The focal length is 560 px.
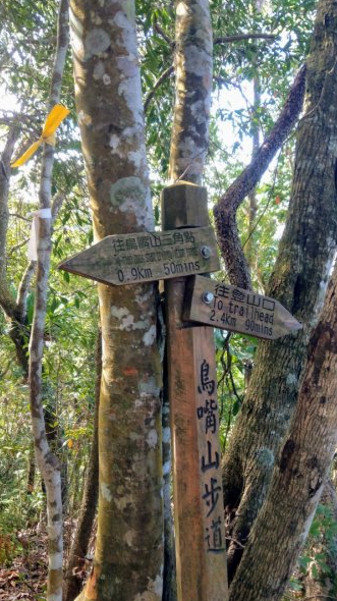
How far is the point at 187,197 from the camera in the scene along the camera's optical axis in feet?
6.14

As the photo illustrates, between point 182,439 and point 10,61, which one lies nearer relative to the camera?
point 182,439

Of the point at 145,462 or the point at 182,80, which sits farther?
the point at 182,80

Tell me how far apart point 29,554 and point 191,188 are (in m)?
3.38

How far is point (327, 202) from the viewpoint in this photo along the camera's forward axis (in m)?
2.40

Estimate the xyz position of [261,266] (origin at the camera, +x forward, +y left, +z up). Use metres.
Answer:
(7.54, -1.25, 0.46)

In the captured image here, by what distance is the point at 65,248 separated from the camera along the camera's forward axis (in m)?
5.30

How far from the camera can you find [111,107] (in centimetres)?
184

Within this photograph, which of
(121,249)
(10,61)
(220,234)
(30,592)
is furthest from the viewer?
(10,61)

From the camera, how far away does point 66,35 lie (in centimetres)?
253

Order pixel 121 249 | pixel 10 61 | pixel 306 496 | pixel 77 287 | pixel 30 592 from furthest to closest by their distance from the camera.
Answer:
pixel 77 287, pixel 10 61, pixel 30 592, pixel 306 496, pixel 121 249

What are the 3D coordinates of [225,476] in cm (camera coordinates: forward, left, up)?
(256, -26, -81)

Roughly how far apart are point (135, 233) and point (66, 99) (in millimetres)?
2931

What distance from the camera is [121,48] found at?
6.09 ft

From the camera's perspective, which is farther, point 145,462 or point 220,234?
point 220,234

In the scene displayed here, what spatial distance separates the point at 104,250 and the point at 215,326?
464mm

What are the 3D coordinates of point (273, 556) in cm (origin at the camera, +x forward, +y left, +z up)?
(210, -39, -96)

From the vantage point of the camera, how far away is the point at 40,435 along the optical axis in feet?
7.45

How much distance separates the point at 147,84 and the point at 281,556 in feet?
9.54

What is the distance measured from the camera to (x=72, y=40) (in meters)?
1.96

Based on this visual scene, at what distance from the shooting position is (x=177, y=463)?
1.78 meters

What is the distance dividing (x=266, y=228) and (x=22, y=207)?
3.44 metres

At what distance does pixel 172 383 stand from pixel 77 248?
5.69 meters
